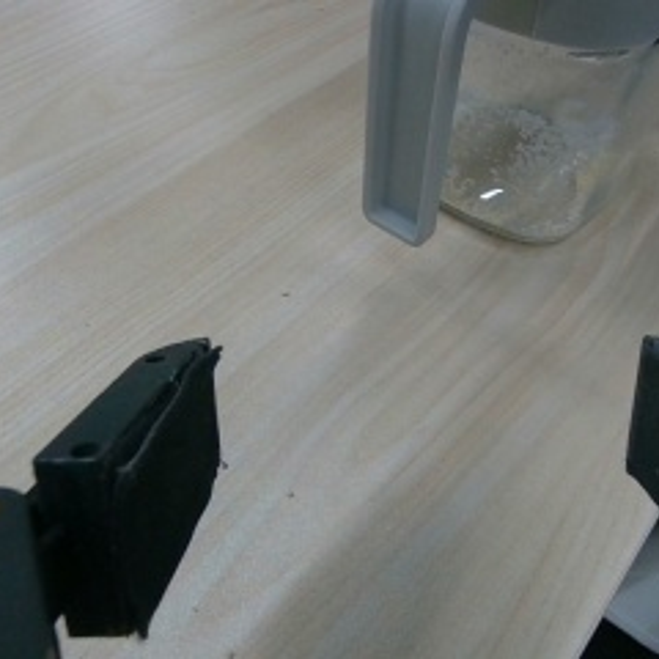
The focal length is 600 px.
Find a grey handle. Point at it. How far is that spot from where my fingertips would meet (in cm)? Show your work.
Where the fingertips would meet: at (433, 363), depth: about 11.2 cm
Grey handle: at (415, 26), depth: about 13.1 cm
Ahead = object depth - fingertip depth = 13.1 - 11.2 = 1.9 cm
Right of the fingertips: about -0.2 cm
Down from the fingertips: about -7.3 cm
Straight-line distance = sqrt(ahead^2 + right^2 + down^2) = sqrt(1.9^2 + (-0.2)^2 + (-7.3)^2) = 7.5 cm
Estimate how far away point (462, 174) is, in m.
0.190
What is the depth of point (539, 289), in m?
0.190
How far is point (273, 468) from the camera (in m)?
0.152
